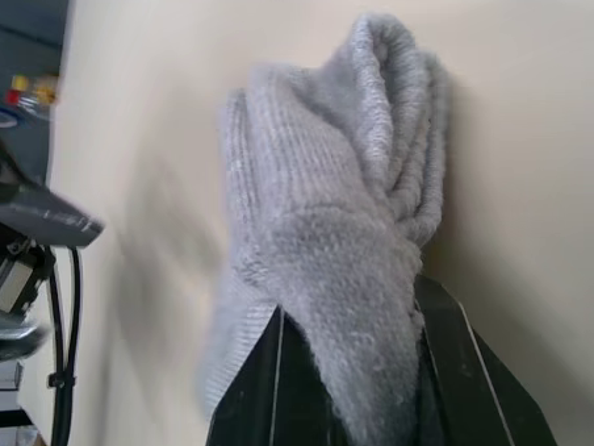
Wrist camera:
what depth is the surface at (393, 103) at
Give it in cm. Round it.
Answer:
about 10 centimetres
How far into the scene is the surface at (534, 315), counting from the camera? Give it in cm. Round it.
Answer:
about 9 centimetres
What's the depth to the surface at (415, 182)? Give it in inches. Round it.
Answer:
about 4 inches
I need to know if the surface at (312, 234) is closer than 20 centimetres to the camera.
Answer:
yes
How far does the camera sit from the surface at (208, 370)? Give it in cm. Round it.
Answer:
about 11 centimetres
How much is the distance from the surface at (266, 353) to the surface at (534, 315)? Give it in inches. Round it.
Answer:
about 2 inches
